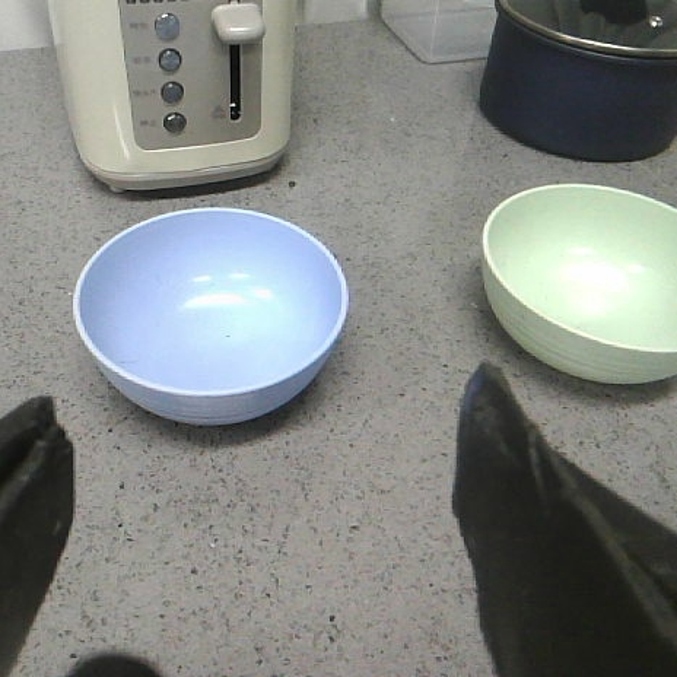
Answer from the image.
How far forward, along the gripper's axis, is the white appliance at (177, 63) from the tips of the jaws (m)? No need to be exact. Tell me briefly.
0.35 m or so.

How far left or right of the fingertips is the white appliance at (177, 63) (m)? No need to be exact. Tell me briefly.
Approximately 0.06 m to the left.

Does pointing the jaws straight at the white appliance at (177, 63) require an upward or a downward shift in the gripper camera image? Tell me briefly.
The gripper should go up.

